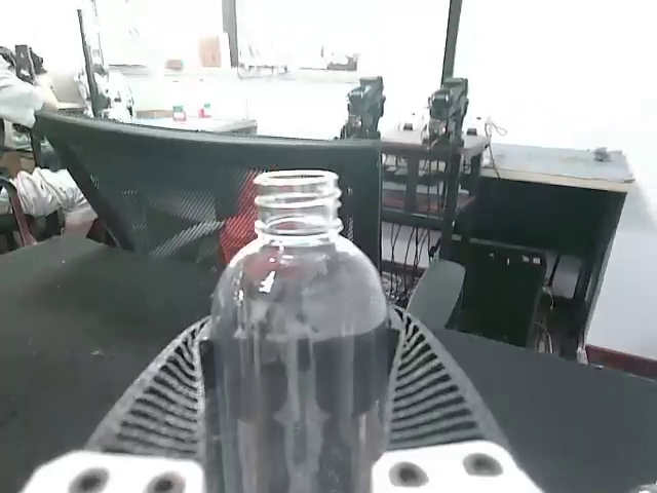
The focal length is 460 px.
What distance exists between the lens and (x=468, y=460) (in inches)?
3.51

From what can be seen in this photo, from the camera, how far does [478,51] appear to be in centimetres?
182.9

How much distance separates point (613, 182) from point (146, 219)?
4.312 feet

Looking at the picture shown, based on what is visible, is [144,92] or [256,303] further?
[144,92]

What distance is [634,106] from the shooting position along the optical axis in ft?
5.38

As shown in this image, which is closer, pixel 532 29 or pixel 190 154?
pixel 190 154

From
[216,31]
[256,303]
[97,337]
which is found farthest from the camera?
[216,31]

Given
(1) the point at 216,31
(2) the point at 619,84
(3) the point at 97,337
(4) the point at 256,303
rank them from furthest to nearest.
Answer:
1. (1) the point at 216,31
2. (2) the point at 619,84
3. (3) the point at 97,337
4. (4) the point at 256,303

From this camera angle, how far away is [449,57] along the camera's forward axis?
186.1 centimetres

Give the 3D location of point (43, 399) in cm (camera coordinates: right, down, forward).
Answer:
(-23.1, 13.0, 38.6)

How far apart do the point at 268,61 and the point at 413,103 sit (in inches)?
29.28

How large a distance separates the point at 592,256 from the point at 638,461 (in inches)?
68.74

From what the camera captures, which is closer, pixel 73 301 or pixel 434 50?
pixel 73 301

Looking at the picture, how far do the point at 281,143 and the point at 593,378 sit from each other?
1.301 feet

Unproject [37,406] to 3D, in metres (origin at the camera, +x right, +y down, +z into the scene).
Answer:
(-0.231, 0.134, 0.378)

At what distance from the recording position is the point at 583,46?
1.67 m

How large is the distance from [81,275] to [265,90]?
1.88 metres

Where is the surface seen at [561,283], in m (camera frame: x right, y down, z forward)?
(0.994, 0.178, 1.950)

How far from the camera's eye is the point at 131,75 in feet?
8.57

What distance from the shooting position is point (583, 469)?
0.32 metres

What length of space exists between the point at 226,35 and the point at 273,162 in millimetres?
1986

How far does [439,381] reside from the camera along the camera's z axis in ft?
0.37

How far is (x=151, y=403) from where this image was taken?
4.26 inches
